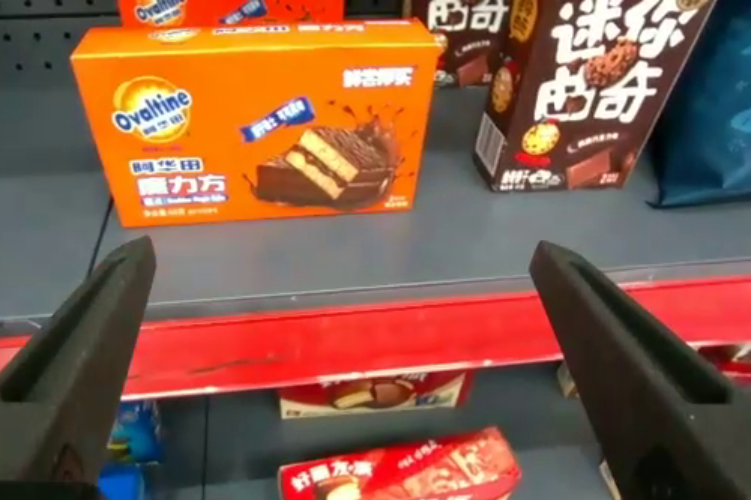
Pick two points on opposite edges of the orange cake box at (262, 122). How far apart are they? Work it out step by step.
Real span ≈ 16.5 cm
Endpoints: (91, 128), (426, 118)
Apparent span = sqrt((426 - 91)^2 + (128 - 118)^2) = 335 px
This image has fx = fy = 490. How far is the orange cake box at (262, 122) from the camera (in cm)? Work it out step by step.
Distance from the camera = focal length * real span / apparent span = 490 * 16.5 / 335 = 24.1 cm
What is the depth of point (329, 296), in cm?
24.4
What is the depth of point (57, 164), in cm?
33.1
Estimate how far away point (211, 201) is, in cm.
26.8
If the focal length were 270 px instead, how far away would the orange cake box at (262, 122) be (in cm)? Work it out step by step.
Distance from the camera = focal length * real span / apparent span = 270 * 16.5 / 335 = 13.3 cm
